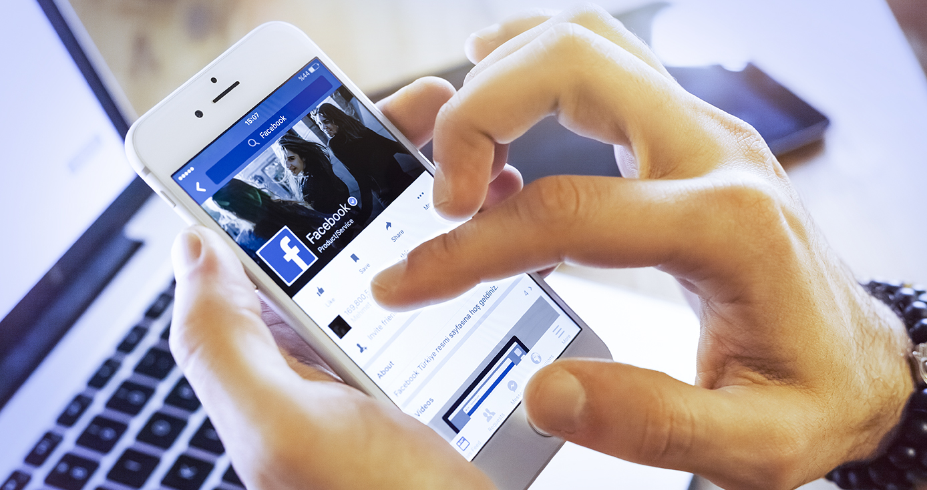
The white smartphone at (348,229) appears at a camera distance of 17.6 cm.
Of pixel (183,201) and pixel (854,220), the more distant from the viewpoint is pixel (854,220).
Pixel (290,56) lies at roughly 18.0 cm from the camera.
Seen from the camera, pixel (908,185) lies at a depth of 23.6 cm.
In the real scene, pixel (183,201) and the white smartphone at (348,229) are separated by 3.9 cm, point to point.
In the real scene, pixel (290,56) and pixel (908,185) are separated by 20.2 cm, point to point.
